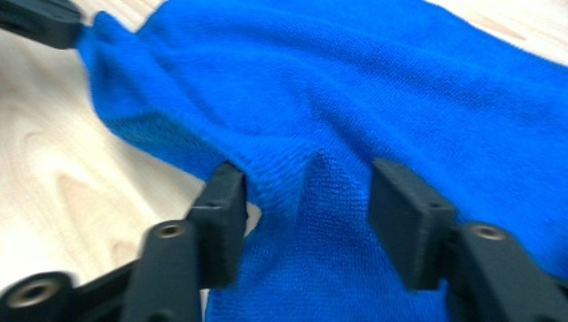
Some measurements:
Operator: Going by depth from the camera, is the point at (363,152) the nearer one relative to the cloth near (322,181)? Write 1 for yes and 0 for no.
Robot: 0
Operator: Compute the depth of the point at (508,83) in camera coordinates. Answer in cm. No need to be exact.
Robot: 17 centimetres
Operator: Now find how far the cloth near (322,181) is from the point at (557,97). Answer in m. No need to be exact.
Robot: 0.15 metres
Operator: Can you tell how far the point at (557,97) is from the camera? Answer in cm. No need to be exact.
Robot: 16 centimetres
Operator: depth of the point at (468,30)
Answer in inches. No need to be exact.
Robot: 8 inches
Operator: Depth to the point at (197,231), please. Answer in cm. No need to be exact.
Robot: 7 centimetres
